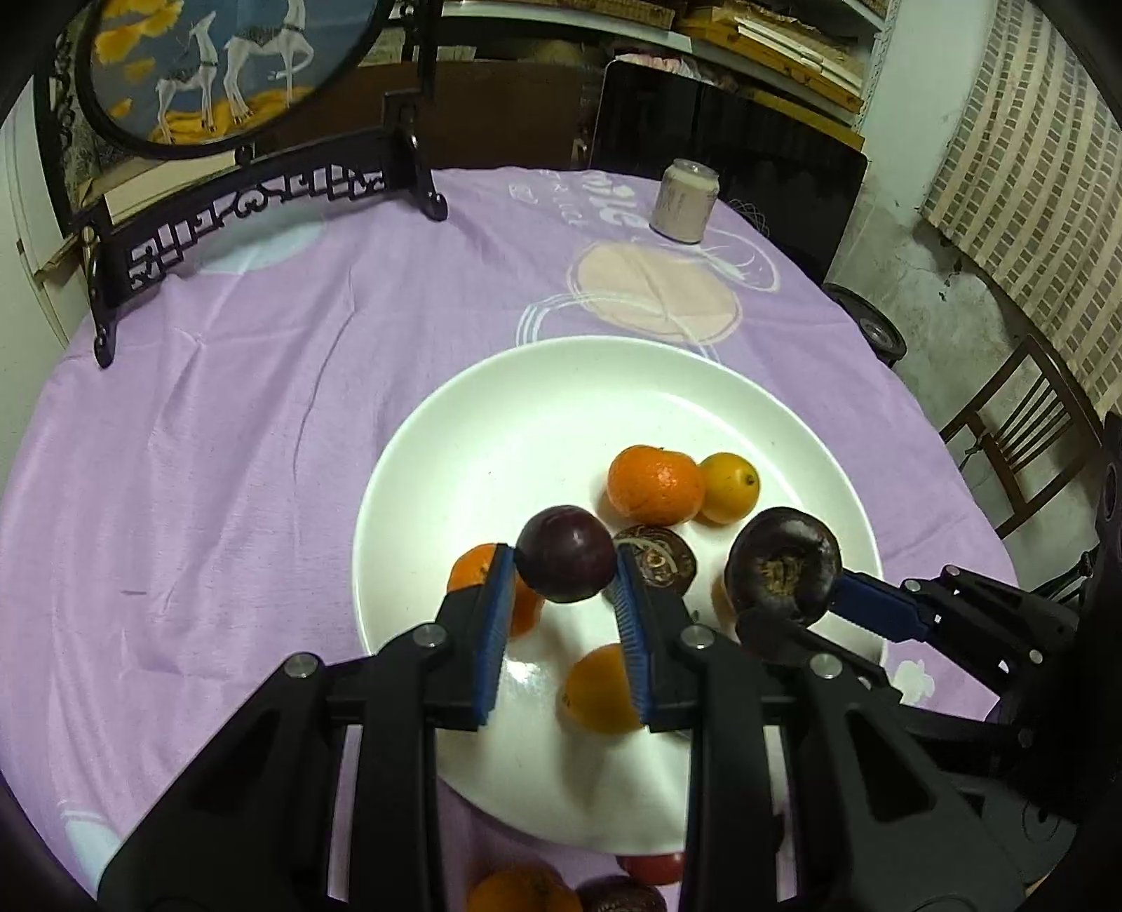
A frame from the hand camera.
In the picture, is the yellow fruit located at [730, 476] further left or further right than the purple cloth located at [289, 374]?
[A] left [B] right
B
Horizontally in the photo, is the path from the purple cloth located at [289, 374] to the dark purple plum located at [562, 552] to the right or to the left?
[A] right [B] left
A
Quick one: the dark purple plum wider than 50 millimeters?
[A] No [B] Yes
A
For the purple cloth located at [289, 374], the stationary target, which direction must the white plate located at [519, 435] be moved horizontally in the image?
[A] right [B] left
B
Image-space vertical direction needed to move the purple cloth located at [289, 374] onto the dark purple plum: up or down?
[A] down [B] up
A
To be at the white plate located at [519, 435], must the dark purple plum go farther from the camera or closer to it?
[A] closer [B] farther
B
